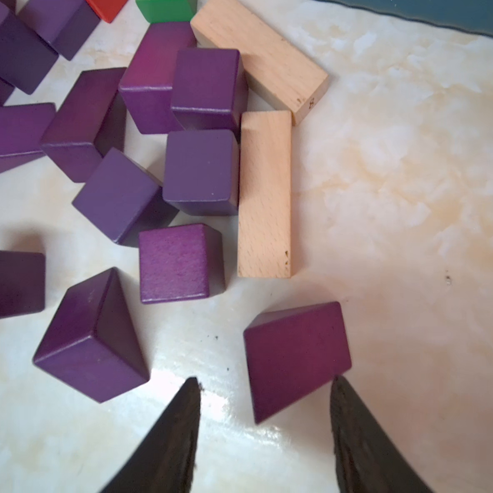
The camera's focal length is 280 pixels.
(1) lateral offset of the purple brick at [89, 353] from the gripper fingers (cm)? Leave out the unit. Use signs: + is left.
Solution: +7.5
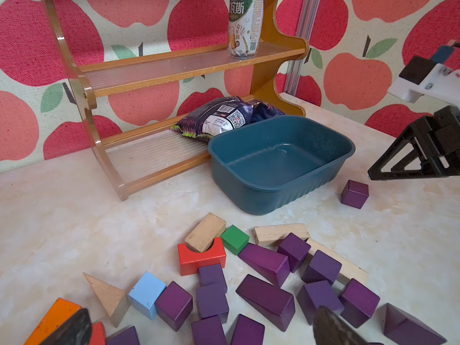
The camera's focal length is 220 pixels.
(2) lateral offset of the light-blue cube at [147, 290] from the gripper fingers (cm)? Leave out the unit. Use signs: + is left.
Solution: +5.5
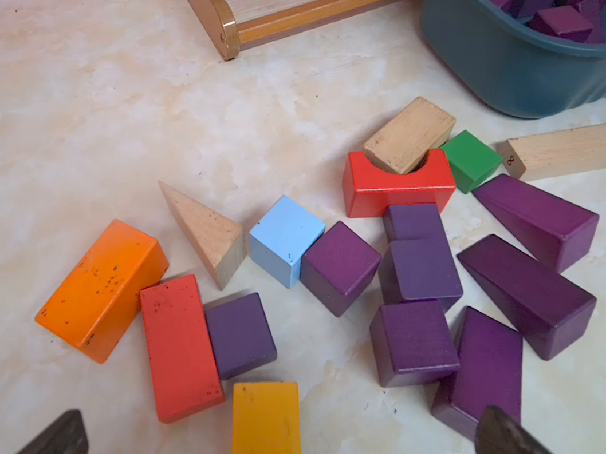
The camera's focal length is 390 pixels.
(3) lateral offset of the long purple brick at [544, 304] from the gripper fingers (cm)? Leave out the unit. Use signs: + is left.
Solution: -13.2
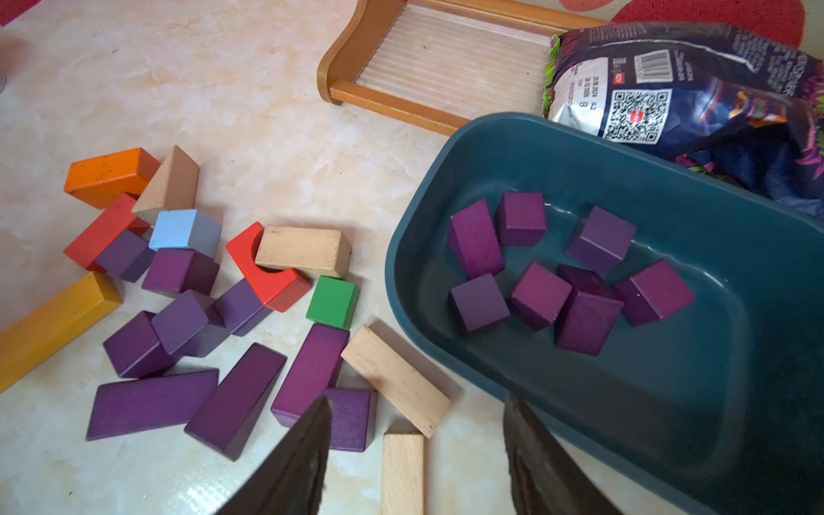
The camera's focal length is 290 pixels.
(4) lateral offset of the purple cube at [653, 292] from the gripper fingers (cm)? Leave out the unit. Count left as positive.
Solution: -15.3
